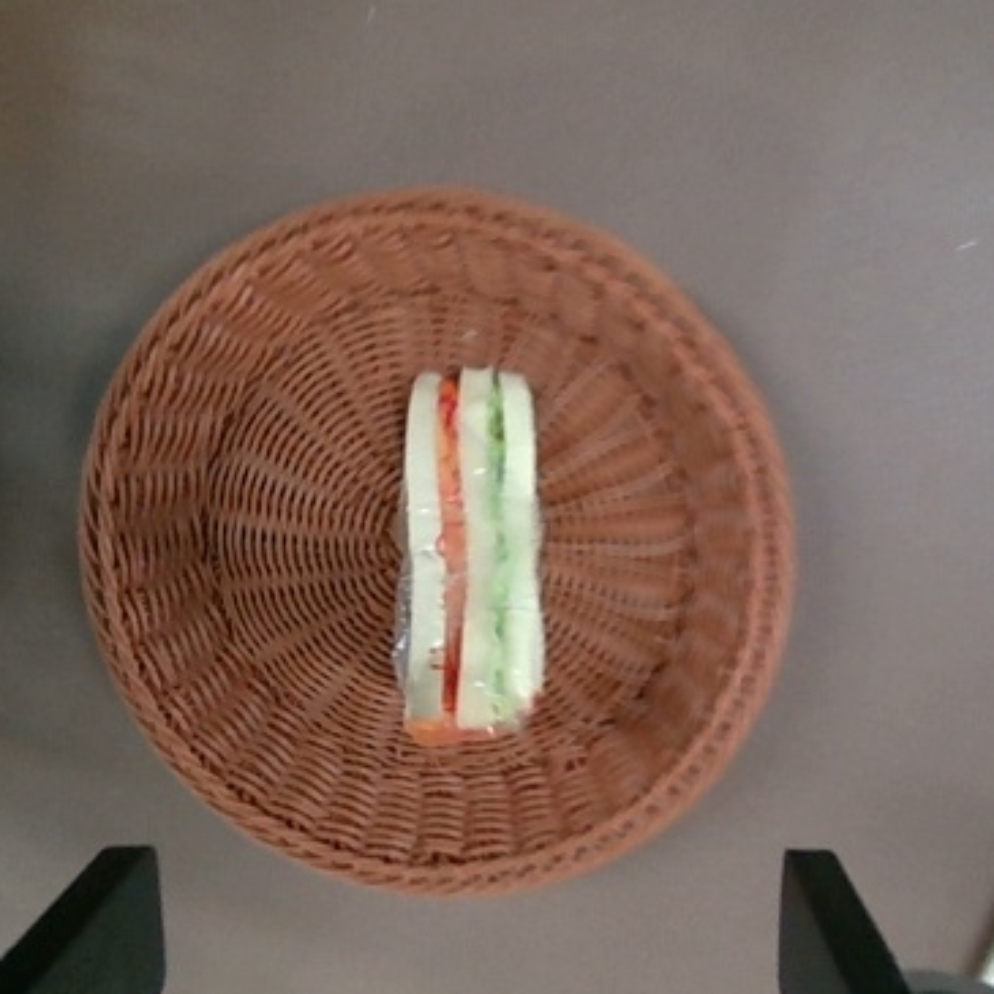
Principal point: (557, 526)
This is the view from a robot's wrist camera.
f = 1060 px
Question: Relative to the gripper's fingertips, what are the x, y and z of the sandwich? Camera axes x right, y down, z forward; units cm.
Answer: (-2.0, -3.9, 22.4)

